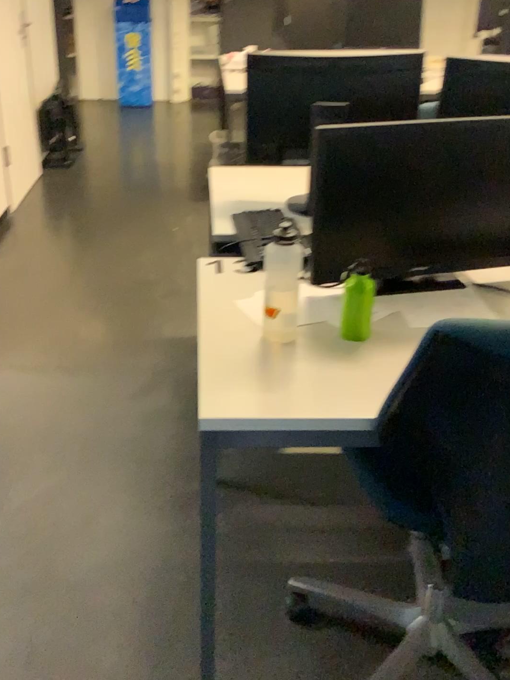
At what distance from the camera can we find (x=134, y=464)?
244cm

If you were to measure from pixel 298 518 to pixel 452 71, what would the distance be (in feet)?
4.67

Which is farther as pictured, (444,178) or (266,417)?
(444,178)

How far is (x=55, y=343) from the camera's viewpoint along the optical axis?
125 inches

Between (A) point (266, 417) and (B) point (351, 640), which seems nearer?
(A) point (266, 417)

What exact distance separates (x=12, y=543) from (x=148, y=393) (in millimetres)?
861

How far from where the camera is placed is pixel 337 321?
1621 millimetres

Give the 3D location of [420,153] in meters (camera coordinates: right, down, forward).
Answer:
(0.39, -0.44, 1.77)

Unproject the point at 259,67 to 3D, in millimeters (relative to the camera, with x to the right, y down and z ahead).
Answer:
(13, -851, 2335)

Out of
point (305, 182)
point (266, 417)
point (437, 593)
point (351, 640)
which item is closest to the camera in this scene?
point (266, 417)

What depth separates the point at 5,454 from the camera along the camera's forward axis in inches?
96.8

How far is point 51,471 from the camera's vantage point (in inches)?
94.1

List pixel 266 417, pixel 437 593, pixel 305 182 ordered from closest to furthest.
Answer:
pixel 266 417, pixel 437 593, pixel 305 182

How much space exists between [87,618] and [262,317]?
86 centimetres

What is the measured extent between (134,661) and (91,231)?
305 cm

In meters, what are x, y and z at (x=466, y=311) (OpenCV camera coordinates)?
(0.51, -0.07, 1.86)

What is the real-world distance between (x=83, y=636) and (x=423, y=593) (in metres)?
0.82

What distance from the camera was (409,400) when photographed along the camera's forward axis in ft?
4.02

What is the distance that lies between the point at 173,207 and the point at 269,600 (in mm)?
3358

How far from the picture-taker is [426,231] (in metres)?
1.87

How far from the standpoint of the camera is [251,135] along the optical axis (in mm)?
2398

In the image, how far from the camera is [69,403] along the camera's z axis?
108 inches
